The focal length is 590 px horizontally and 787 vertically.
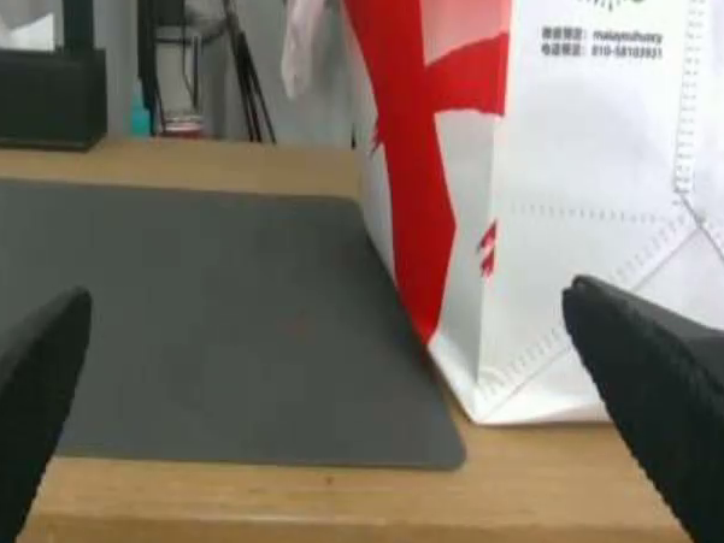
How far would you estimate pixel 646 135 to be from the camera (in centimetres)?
30.4

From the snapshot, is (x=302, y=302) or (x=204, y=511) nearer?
(x=204, y=511)

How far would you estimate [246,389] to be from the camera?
0.336m

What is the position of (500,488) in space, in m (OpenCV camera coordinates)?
(0.064, 0.077, 0.296)

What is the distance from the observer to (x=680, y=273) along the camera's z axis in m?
0.321

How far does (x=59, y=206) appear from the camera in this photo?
552 millimetres

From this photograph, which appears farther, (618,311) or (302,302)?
(302,302)

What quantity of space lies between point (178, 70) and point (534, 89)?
6.058ft

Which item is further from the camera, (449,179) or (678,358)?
(449,179)

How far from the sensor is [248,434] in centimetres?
30.3

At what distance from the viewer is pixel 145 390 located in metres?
0.320

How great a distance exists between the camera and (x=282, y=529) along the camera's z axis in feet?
0.849

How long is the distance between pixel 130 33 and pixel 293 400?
4.136 feet

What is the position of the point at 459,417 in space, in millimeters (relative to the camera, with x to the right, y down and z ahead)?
(52, 60, 341)

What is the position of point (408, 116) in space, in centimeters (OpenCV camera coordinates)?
(2.5, -6.6, 33.9)

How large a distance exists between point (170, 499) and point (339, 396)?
0.112 meters

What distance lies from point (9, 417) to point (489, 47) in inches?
10.31

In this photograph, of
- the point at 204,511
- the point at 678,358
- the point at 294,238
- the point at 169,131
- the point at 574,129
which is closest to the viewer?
the point at 678,358

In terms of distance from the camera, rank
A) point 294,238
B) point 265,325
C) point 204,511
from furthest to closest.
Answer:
point 294,238, point 265,325, point 204,511

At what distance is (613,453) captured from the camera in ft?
1.085

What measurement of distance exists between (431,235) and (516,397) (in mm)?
79

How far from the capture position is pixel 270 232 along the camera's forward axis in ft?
1.836

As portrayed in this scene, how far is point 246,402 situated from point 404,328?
136mm
